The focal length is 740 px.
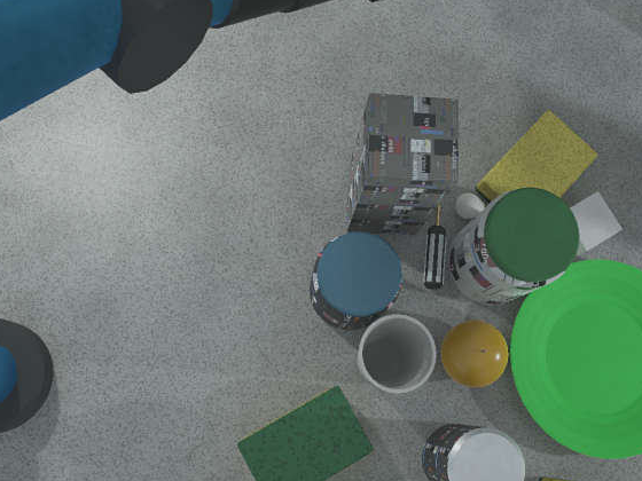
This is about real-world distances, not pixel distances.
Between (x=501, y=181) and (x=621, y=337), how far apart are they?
206 mm

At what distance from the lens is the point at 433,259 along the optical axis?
2.413ft

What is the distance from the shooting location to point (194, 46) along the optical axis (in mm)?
497

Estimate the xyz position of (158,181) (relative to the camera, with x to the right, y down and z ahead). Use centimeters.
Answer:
(-16.2, -5.9, 75.8)

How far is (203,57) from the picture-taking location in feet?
2.587

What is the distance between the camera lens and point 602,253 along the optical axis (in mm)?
766

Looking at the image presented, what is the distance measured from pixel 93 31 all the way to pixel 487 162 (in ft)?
1.574

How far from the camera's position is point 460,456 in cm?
59.5

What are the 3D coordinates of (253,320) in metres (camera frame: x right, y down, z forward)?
(-0.065, 0.079, 0.733)

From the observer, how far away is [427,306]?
2.441 ft

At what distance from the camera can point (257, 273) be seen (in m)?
0.743

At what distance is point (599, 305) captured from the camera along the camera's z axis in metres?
0.749

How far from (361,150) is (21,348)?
1.157ft
